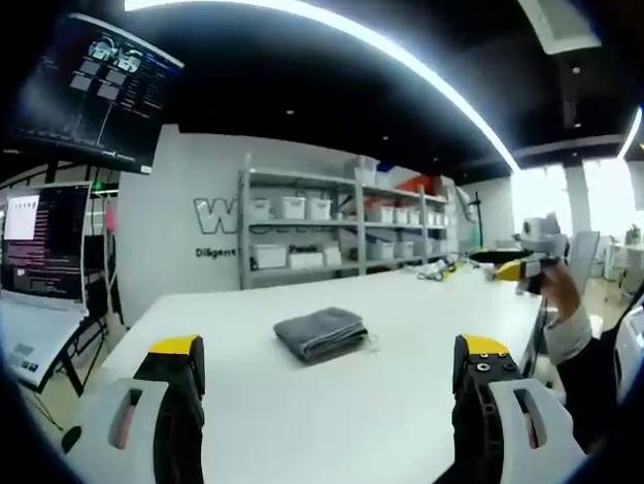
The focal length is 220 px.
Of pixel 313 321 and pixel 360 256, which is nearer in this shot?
pixel 313 321

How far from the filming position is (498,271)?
23.4 cm

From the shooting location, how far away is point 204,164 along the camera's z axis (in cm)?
248.1

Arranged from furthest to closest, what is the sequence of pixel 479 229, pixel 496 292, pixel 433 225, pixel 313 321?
pixel 433 225 > pixel 479 229 > pixel 496 292 > pixel 313 321

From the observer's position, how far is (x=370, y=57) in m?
1.616

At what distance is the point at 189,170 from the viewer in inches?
93.38

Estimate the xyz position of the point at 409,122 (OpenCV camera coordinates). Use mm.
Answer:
(1319, -1812, 2769)

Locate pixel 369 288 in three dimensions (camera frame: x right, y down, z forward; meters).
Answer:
(0.252, 0.247, 1.132)

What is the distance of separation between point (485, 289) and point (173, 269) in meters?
3.001

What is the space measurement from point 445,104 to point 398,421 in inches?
134.32

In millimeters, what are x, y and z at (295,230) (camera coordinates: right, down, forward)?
(-384, -163, 3127)

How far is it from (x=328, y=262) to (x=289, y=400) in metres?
2.695

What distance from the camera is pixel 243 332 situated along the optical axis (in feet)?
1.848

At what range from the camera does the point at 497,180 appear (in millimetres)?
4519

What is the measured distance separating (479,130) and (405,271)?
10.620ft

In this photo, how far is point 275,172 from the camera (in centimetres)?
236.9

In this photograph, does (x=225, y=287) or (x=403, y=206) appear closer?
(x=225, y=287)

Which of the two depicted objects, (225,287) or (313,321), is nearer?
(313,321)

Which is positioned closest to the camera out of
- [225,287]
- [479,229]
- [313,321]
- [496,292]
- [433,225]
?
[313,321]

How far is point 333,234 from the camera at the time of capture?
3434 mm

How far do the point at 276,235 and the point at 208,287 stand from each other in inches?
45.93

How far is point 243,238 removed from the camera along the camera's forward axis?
85.28 inches

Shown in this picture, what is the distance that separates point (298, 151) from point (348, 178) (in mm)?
889
